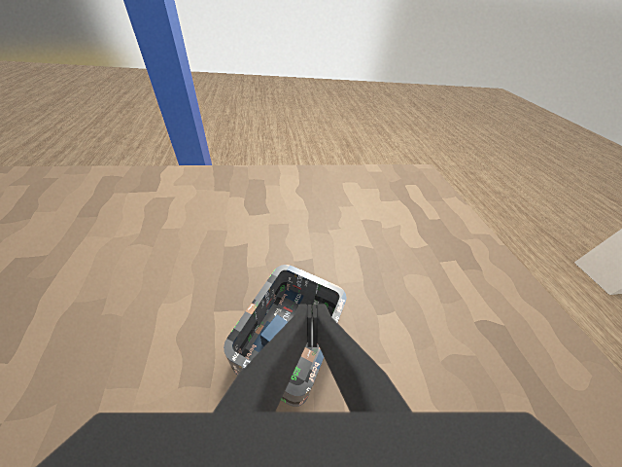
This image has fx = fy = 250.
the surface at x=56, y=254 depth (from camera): 277 mm
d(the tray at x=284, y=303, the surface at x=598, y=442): 284 mm
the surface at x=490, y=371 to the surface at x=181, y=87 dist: 1496 mm
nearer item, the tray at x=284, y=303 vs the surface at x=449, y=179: the tray at x=284, y=303
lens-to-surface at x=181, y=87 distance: 1186 mm
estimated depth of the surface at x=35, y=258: 271 mm
